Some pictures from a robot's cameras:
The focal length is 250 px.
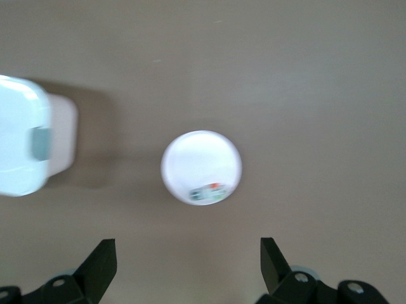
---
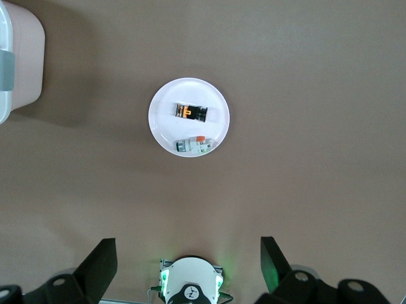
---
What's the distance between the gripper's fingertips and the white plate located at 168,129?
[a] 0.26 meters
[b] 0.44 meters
[b] 0.44 meters
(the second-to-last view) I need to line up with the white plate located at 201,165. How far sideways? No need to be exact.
right 0.01 meters
